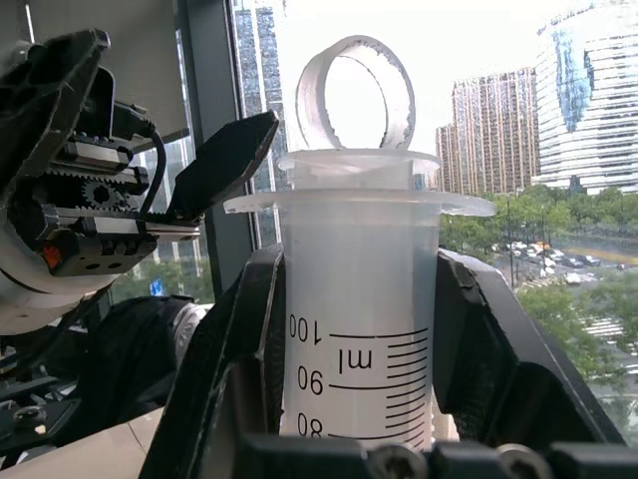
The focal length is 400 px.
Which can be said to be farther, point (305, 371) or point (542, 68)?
point (542, 68)

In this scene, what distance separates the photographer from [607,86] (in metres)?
0.794

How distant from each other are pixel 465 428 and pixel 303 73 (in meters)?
0.078

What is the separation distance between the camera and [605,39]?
784 mm

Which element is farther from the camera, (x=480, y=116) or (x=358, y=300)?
(x=480, y=116)

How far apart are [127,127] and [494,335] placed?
0.569ft

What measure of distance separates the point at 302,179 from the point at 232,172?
3.48 inches

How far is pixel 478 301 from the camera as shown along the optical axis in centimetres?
7.2

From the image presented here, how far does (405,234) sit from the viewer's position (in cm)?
7.9

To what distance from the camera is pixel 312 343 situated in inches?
3.25

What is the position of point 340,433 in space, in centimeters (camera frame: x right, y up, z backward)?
(0.5, -4.0, -8.1)

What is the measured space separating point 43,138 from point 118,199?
0.065m

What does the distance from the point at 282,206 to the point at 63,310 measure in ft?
0.605

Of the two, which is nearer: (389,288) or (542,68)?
(389,288)

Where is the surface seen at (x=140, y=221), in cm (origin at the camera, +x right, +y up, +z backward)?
(-7.5, 0.8, -16.8)

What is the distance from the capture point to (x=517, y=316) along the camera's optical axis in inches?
2.60

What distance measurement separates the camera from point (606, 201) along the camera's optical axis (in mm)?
820

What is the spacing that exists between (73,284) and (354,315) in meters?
0.163

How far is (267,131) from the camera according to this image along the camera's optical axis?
162 millimetres

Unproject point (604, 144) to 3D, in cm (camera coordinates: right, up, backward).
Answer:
(59.8, 19.9, -80.9)

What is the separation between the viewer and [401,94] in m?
0.082
